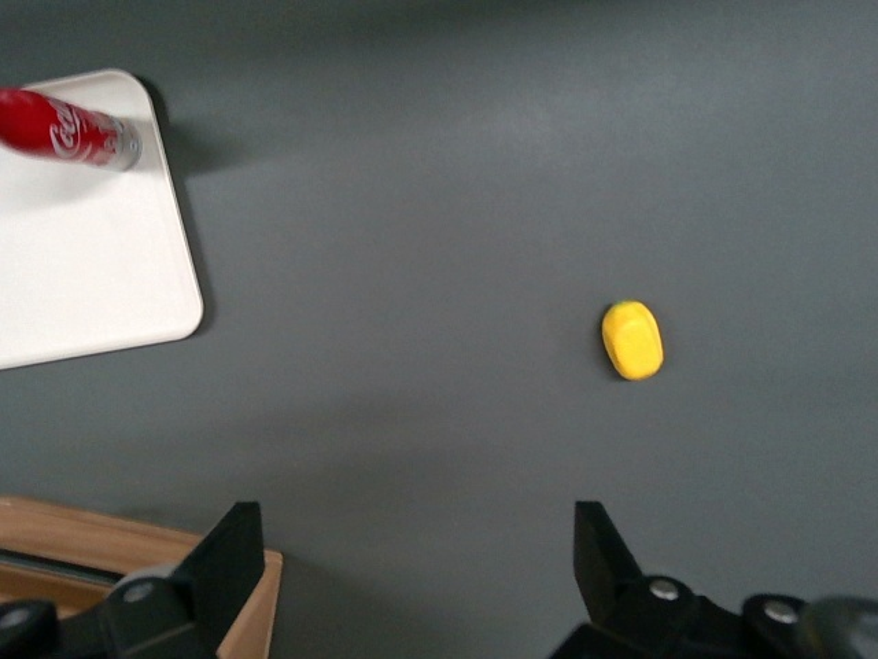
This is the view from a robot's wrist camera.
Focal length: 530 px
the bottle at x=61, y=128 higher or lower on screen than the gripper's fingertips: higher
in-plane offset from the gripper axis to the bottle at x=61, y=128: 0.294m to the left and 0.177m up
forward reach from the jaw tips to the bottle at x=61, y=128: 0.280m
